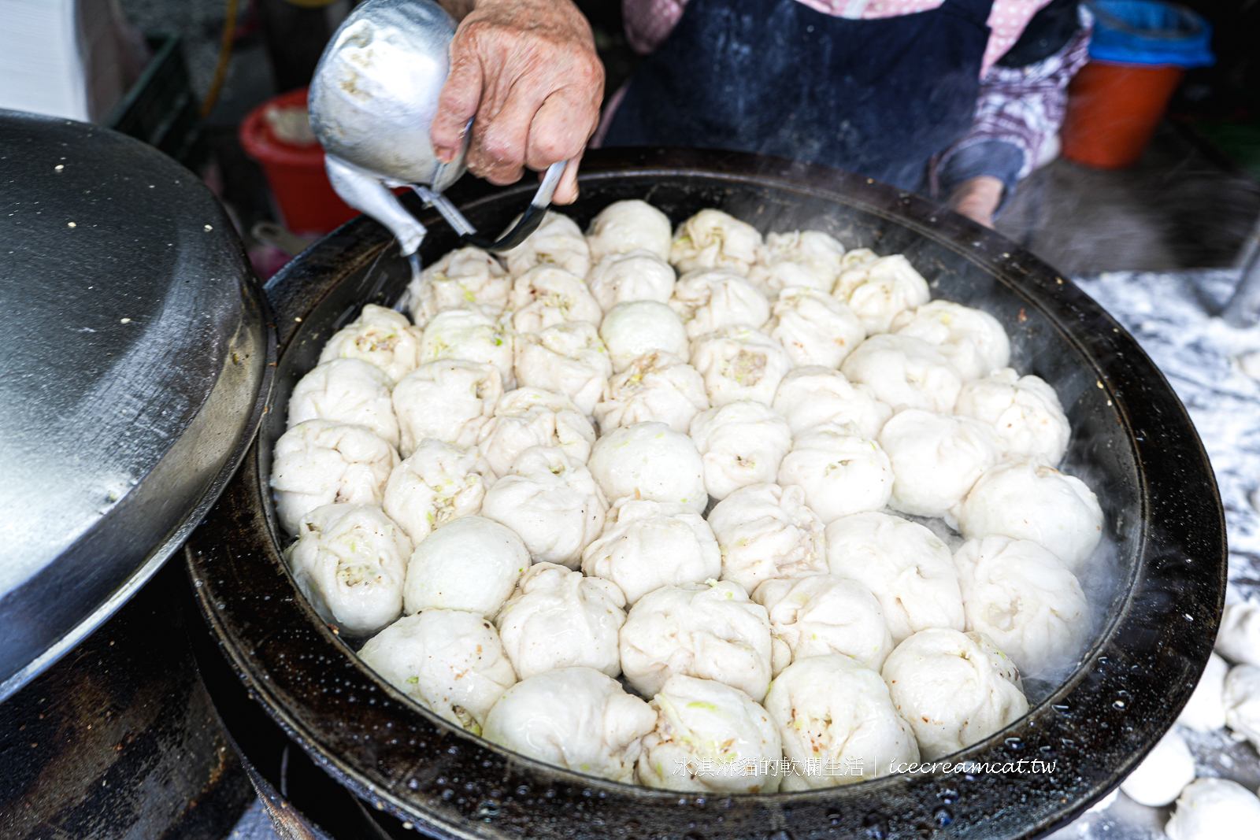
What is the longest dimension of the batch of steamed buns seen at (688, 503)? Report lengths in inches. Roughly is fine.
18 inches.
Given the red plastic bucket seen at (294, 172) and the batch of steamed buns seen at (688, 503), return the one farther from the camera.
The red plastic bucket.
